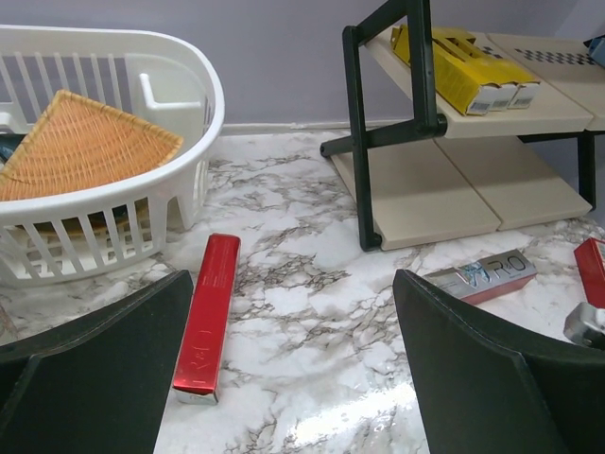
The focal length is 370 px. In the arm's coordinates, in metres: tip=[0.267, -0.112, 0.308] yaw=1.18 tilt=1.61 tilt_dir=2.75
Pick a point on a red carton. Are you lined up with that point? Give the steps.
Red carton: pixel (196, 375)
Spot straight below the gripper: (243, 445)
Error right in the image: about -0.053 m
Error up in the image: about 0.047 m
Image right, in the arm's axes = (cos(yaw), sin(yaw)) = (cos(1.18), sin(1.18)) = (0.381, 0.925)
Image up, in the arm's axes = (-sin(yaw), cos(yaw)) = (-0.925, 0.381)
Move = error right * image right + error up * image up = -0.053 * (0.381, 0.925) + 0.047 * (-0.925, 0.381) = (-0.064, -0.031) m
New position = tip + move = (0.267, -0.112) + (-0.064, -0.031) = (0.203, -0.143) m
Length of the move = sqrt((-0.064)^2 + (-0.031)^2) = 0.071 m
Lined up (within 0.02 m)? 0.071 >= 0.02, so no
